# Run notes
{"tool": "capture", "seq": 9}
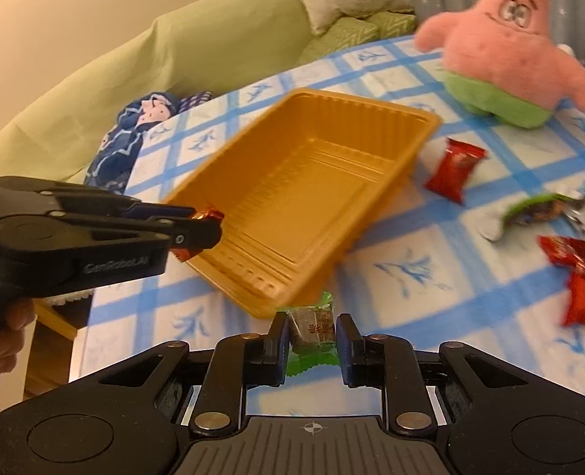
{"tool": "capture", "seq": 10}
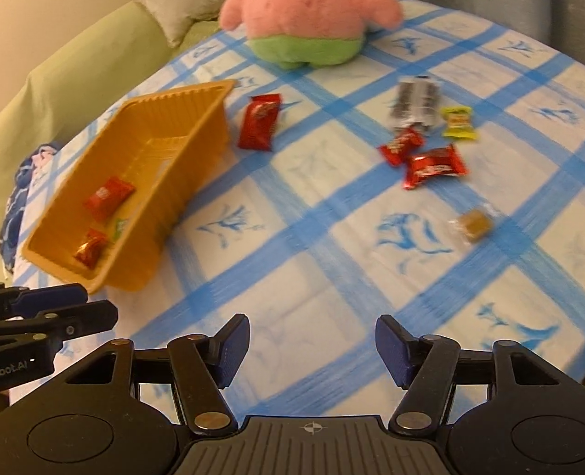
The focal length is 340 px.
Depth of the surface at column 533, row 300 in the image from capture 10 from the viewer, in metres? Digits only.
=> 0.185
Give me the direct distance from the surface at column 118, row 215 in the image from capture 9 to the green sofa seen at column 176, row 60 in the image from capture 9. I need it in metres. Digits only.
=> 1.314
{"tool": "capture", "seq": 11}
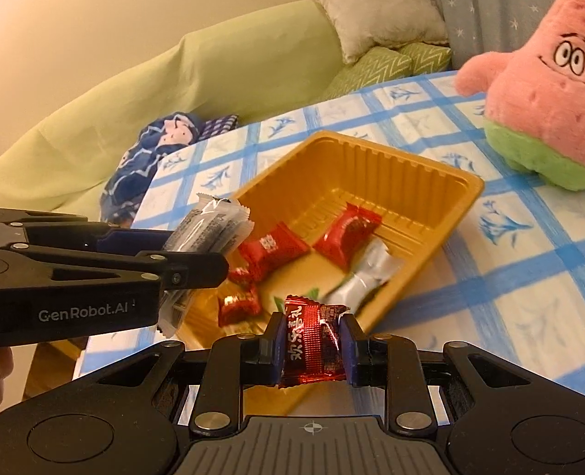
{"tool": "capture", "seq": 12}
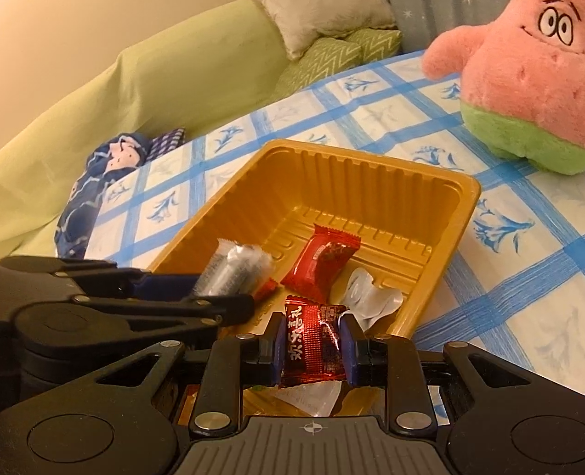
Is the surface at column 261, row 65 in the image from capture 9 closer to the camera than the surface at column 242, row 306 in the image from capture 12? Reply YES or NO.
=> NO
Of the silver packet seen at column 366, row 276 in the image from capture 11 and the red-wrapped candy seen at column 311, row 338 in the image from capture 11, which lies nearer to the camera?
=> red-wrapped candy
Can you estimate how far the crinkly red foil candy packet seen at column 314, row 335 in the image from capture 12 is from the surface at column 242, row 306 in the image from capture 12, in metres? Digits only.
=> 0.077
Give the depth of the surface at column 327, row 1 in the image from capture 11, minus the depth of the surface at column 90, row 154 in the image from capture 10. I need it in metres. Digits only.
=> 0.662
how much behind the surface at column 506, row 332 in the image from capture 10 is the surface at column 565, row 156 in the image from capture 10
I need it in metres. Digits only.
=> 0.050
